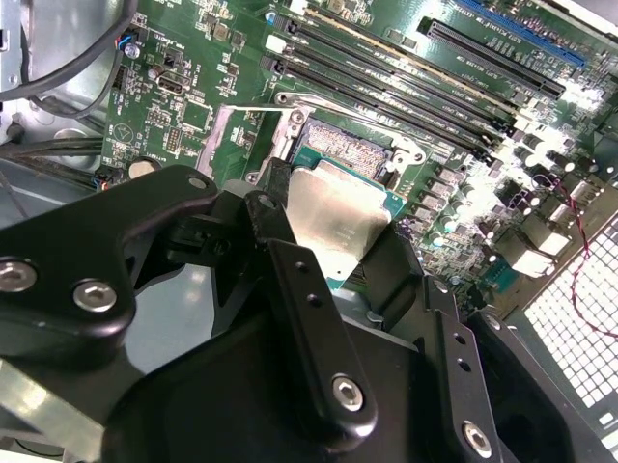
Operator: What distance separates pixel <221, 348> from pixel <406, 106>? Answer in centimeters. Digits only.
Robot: 19.9
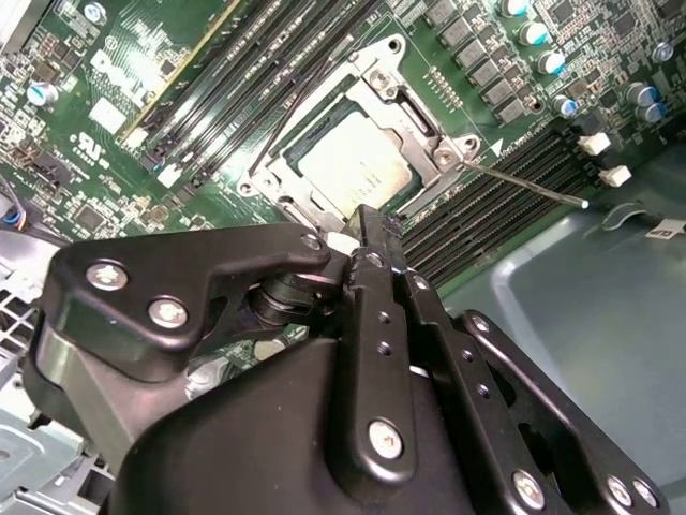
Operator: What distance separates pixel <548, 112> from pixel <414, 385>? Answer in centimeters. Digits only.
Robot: 15.6
